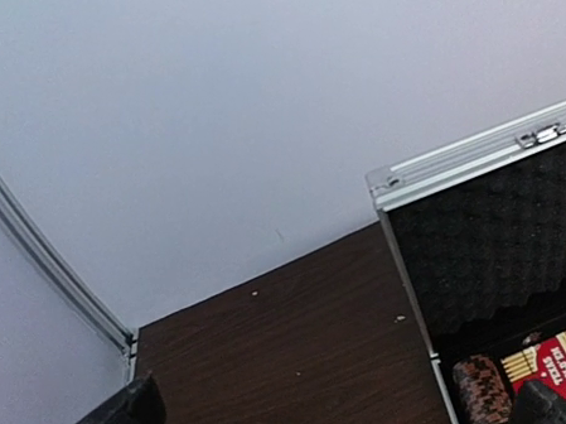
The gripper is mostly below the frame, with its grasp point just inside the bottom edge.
Query: How far should the end effector advance along its axis to be level with the black foam lid at (499, 239)?
Result: 18.2 cm
Query: How far should the hand move laterally to line up with the black foam lid at (499, 239)?
Result: 11.5 cm right
